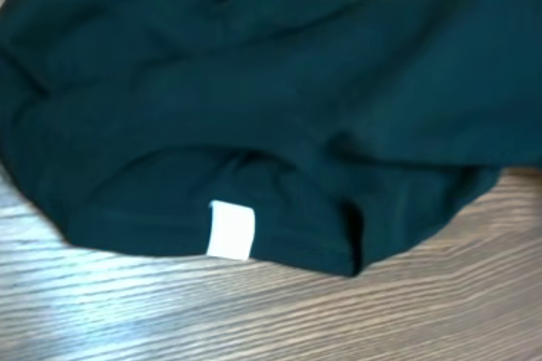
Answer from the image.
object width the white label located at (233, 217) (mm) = 26
